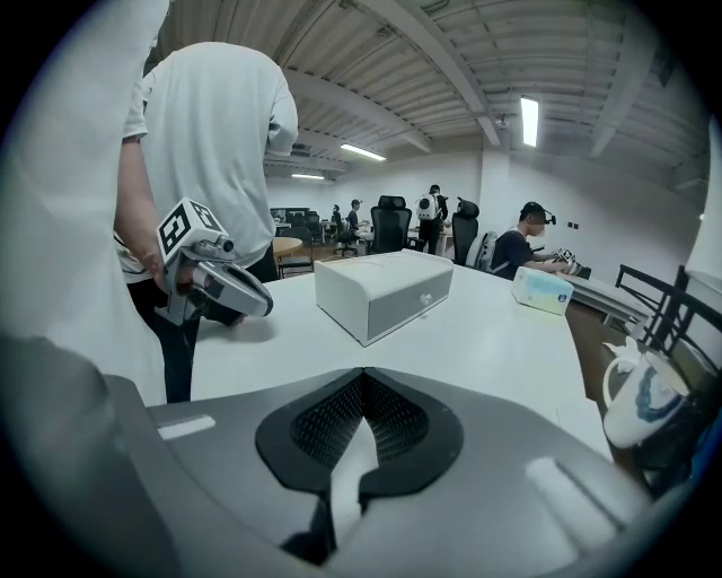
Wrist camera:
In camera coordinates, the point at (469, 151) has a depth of 2.633m.
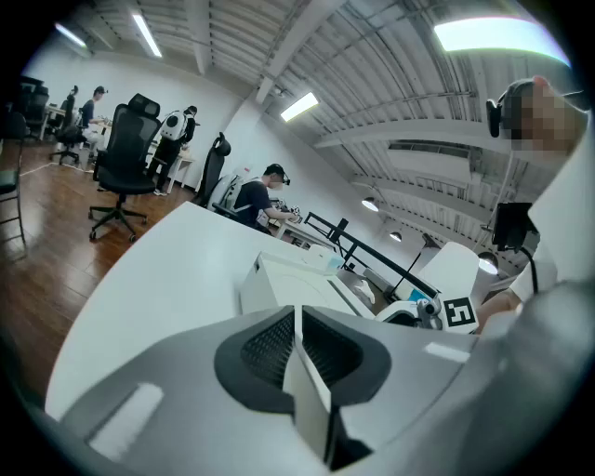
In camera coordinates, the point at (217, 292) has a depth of 0.184m.
